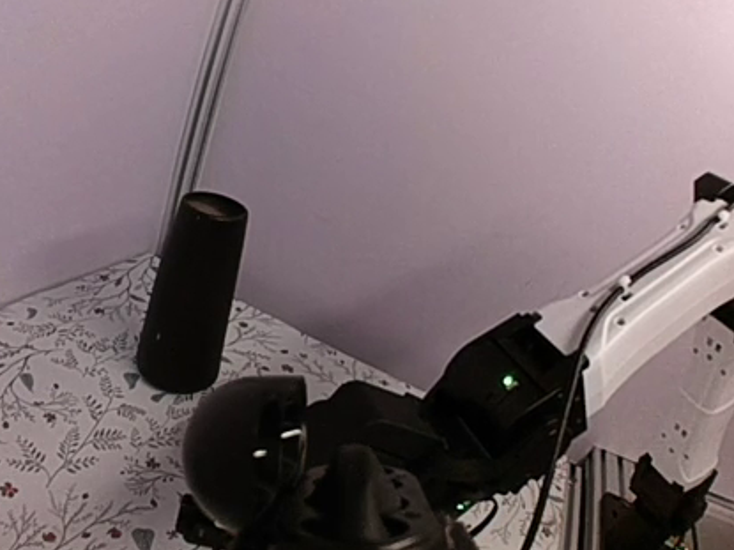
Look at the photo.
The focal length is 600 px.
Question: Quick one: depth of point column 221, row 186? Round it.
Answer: The picture puts point column 221, row 186 at a depth of 0.91 meters.

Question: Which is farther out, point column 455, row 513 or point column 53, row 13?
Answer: When point column 455, row 513 and point column 53, row 13 are compared by camera distance, the farther is point column 53, row 13.

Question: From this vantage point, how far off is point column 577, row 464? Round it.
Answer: Measured from the camera, point column 577, row 464 is 0.81 meters away.

